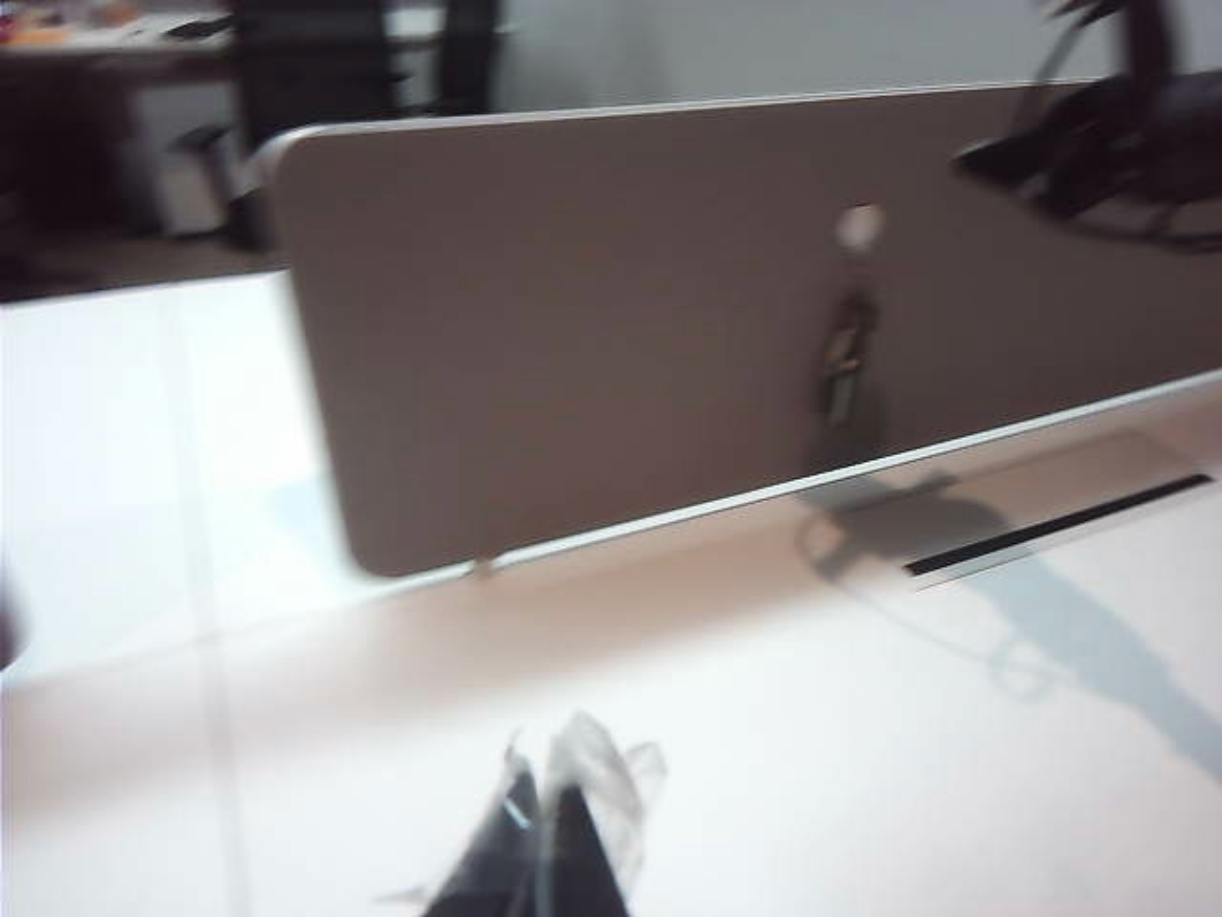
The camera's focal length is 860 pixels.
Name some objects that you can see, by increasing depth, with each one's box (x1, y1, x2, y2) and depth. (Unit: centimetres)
brown desk divider panel: [267, 88, 1222, 575], 58.3 cm
black office chair: [174, 0, 405, 248], 285.2 cm

